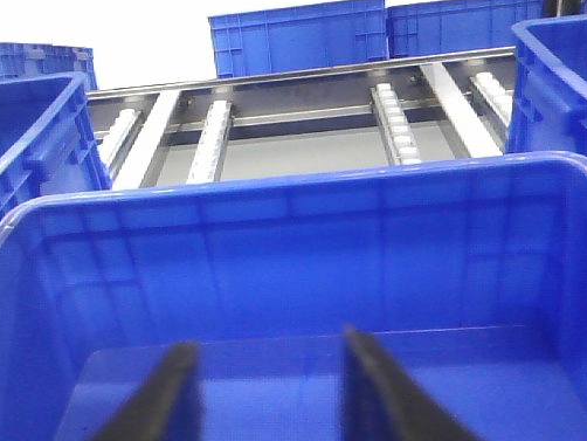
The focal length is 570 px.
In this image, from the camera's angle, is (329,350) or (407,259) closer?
(407,259)

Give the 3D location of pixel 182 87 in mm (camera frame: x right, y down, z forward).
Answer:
(-212, -256, 1096)

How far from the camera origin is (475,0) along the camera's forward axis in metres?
1.707

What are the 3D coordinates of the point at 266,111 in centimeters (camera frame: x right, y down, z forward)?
(-5.2, -20.6, 109.1)

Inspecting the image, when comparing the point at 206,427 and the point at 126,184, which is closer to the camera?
the point at 206,427

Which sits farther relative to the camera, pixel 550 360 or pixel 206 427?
pixel 550 360

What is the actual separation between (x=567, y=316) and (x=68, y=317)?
398 mm

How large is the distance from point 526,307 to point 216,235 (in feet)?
0.864

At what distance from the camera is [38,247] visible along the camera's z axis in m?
0.440

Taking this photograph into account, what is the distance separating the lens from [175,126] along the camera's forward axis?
102.0cm

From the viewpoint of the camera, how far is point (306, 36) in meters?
1.418

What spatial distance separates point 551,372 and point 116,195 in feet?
1.194

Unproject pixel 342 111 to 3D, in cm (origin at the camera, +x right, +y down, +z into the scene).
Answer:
(9.0, -20.4, 108.7)

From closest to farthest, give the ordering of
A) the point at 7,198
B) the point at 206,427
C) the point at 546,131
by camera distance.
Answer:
the point at 206,427 → the point at 7,198 → the point at 546,131

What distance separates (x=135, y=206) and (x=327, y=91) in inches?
28.07

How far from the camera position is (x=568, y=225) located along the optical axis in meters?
0.432

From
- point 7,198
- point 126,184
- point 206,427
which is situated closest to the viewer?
point 206,427

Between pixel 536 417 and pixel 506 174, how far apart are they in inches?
6.93

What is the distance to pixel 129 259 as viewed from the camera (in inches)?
18.28

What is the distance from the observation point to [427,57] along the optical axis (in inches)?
43.20

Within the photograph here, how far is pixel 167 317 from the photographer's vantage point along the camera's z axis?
0.497 m

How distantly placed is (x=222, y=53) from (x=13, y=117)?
2.525 feet

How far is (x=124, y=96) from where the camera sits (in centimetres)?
108.1
